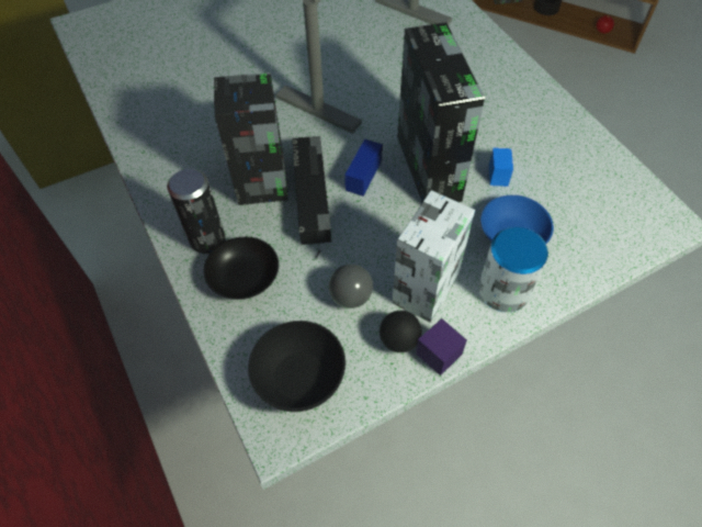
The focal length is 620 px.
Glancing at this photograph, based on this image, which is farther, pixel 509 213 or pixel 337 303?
pixel 509 213

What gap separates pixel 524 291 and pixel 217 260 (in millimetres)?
432

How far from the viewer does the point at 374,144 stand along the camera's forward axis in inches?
38.63

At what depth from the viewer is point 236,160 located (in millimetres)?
883

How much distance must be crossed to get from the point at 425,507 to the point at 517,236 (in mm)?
957

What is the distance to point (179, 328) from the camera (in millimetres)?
1788

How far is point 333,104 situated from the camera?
1087mm

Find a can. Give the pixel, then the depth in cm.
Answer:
(512, 268), 76.8 cm

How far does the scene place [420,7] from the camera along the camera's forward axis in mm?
1218

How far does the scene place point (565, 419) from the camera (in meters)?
1.62

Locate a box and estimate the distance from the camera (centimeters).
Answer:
(250,137), 84.9 centimeters

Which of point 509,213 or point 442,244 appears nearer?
point 442,244

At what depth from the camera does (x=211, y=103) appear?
3.578 ft

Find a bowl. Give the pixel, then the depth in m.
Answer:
(517, 215), 0.941 m

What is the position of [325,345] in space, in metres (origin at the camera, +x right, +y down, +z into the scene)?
(-0.034, 0.107, 0.813)

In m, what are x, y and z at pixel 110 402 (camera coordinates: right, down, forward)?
(-0.503, 0.290, 1.317)

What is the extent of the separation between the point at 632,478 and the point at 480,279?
3.308 feet

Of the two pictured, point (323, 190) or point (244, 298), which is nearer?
point (244, 298)

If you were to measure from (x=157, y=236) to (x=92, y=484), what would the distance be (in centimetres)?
37.4

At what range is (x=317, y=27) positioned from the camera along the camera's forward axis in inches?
36.62
